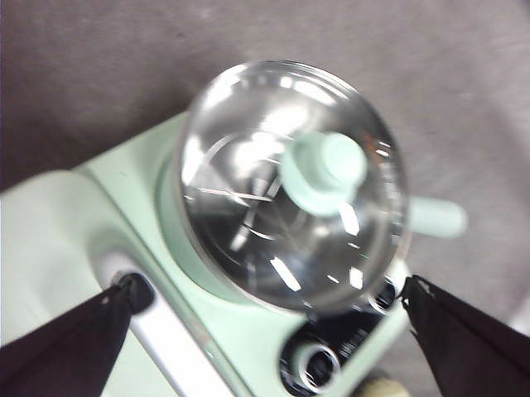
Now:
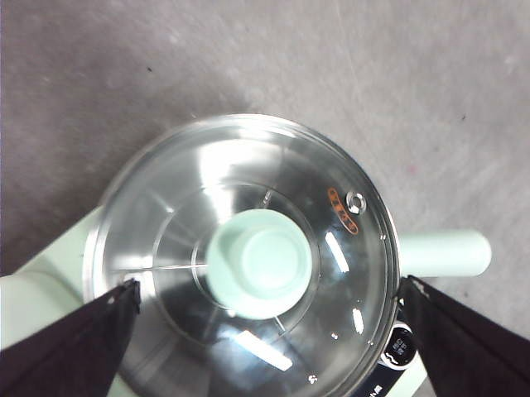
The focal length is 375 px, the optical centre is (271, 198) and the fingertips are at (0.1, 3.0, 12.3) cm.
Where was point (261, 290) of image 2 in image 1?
[339, 179]
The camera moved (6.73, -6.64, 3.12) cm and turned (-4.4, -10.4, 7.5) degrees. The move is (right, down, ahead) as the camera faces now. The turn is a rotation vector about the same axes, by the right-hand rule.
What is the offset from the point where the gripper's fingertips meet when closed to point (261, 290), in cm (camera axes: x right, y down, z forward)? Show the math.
In image 1: (339, 179)
Lens distortion: small
With the camera's turn undone = (339, 179) rotated by (4.4, 10.4, -7.5) degrees = (408, 134)
Disparity in y = 134 - 290 = -156 px
Pixels from centre = 134 - 198 = -64 px
Depth = (focal length * move down - pixels from centre * move ahead) / disparity = (375 * (-6.64) - (-64) * 3.12) / (-156) = (-2490 - (-199.68)) / (-156) = -2290.32 / (-156) = 14.7 cm
Right of the camera = (x - centre x) * depth / focal length = (261 - 271) * 14.7 / 375 = -0.4 cm
Down from the camera = (y - centre y) * depth / focal length = (290 - 198) * 14.7 / 375 = 3.6 cm
From the fingertips = (right, down, depth) - fingertips = (-0.4, 3.6, 14.7) - (0.1, 3.0, 12.3) = (-0.5, 0.6, 2.4) cm
Would the fingertips close on that exact spot? no
